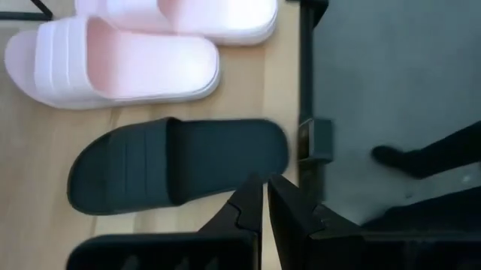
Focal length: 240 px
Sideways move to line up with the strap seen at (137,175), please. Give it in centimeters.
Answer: Approximately 10.8 cm to the left.
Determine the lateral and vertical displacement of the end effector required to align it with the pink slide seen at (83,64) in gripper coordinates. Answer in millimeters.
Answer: Move the gripper 174 mm to the left and 41 mm up.
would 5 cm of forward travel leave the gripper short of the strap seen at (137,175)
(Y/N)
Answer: Y
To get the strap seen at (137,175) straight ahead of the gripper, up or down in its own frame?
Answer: For pointing at the strap seen at (137,175), the required vertical shift in the gripper's frame is down.
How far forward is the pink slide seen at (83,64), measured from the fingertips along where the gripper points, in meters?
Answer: Something like 0.160 m.
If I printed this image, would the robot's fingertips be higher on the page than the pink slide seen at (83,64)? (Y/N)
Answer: N.
